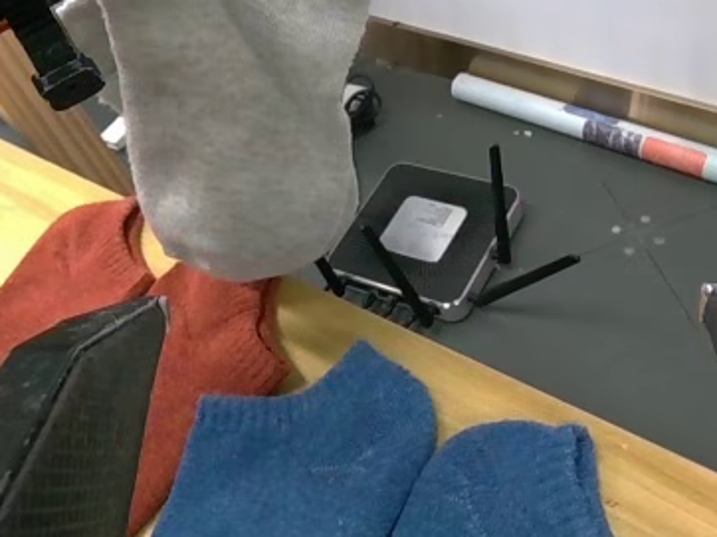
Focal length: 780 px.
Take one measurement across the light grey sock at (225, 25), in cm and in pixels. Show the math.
True size ≈ 7.9 cm
Edge pixels: (104, 11), (357, 42)
Apparent size = √((357 − 104)² + (42 − 11)²) = 255 px
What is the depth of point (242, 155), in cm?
26.2
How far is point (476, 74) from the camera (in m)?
1.391
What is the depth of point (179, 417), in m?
0.339
